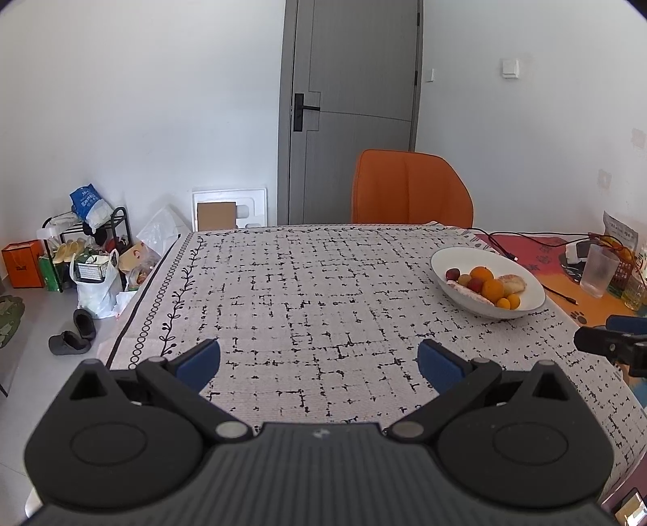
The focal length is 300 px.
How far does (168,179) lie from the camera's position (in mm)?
1638

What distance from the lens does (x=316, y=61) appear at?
147.6 cm

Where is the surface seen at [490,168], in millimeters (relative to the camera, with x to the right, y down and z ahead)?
(788, -472, 1188)

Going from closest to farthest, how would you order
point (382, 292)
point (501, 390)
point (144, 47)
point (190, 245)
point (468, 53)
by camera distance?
point (501, 390)
point (382, 292)
point (190, 245)
point (468, 53)
point (144, 47)

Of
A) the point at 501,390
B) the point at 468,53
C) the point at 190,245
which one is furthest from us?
the point at 468,53

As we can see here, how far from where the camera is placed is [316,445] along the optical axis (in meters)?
0.06

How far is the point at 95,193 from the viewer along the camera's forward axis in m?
1.49

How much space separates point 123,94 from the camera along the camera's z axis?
1308 mm

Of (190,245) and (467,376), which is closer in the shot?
(467,376)

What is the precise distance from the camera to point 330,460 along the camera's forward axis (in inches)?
1.97

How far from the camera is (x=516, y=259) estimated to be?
1.957ft

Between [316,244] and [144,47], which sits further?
[144,47]

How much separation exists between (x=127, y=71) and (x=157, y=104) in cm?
33.6

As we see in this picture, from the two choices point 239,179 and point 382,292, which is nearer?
point 382,292

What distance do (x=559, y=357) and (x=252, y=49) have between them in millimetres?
1910

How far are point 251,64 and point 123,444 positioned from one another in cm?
188.3

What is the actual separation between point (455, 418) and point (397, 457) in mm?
23

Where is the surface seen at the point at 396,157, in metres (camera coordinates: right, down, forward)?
(0.261, -0.390, 0.971)

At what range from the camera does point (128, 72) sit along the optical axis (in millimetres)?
1249

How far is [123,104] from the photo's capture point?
1340mm

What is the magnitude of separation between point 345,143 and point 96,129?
1.63 metres

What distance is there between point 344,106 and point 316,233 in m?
1.37

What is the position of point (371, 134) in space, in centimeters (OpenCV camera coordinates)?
(32.1, -85.9, 175.7)
